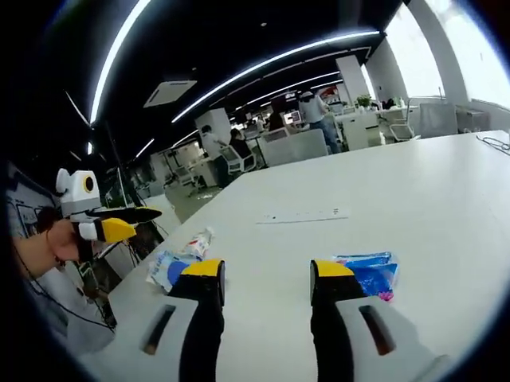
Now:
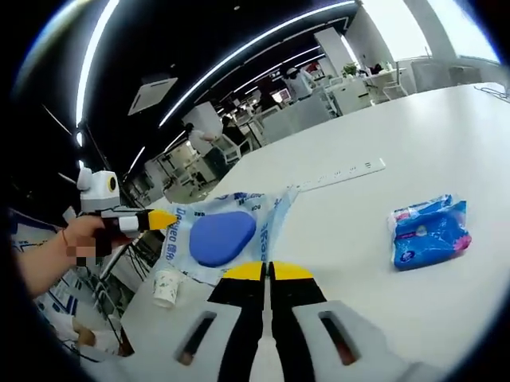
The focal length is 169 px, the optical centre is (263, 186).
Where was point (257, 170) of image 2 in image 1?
[249, 193]
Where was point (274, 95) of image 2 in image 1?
[285, 116]
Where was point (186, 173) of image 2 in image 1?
[188, 174]
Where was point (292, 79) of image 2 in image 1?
[305, 103]
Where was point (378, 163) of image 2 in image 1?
[344, 211]
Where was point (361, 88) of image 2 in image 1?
[370, 121]
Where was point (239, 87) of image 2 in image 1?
[254, 100]
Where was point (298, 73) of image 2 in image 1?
[312, 98]
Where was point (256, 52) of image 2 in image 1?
[276, 69]
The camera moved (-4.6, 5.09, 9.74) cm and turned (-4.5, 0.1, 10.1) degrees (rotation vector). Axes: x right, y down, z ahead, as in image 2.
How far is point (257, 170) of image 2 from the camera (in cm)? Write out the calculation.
Match in image 1: (249, 193)
Lens distortion: small
Without the rotation = (249, 193) rotated by (4.5, -0.1, -10.1) degrees = (249, 182)
Shift in y = 182 - 170 = 12 px
Pixels from centre = 182 - 186 = -4 px
Depth = (focal length * move down - pixels from centre * move ahead) / shift = (169 * 5.09 - (-4) * 9.74) / 12 = (860.21 - (-38.96)) / 12 = 899.17 / 12 = 74.9 cm
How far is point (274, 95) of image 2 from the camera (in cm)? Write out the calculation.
Match in image 1: (285, 116)
Lens distortion: too large to triangulate
Depth: about 298.4 cm
